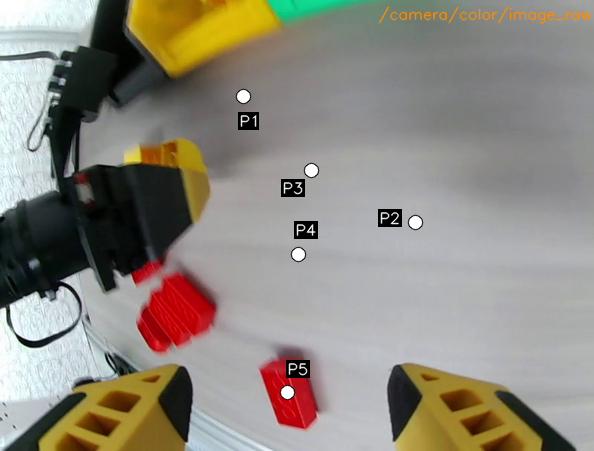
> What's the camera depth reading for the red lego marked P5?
0.230 m
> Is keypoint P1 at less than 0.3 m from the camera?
yes
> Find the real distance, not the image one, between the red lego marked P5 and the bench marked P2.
0.166 m
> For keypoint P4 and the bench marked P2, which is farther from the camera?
keypoint P4
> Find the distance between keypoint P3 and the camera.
0.213 m
